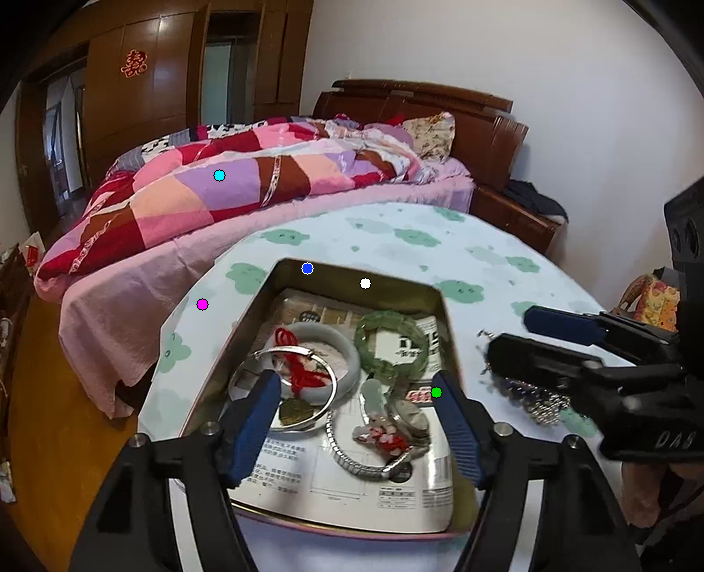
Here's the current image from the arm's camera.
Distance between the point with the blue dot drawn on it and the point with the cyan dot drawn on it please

0.649 metres

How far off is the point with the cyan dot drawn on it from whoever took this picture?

0.662 metres

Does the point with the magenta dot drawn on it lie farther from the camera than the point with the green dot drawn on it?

yep

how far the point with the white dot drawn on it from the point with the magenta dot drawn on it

0.157 metres

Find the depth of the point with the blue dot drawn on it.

0.241 metres

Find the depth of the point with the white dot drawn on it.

0.243 metres

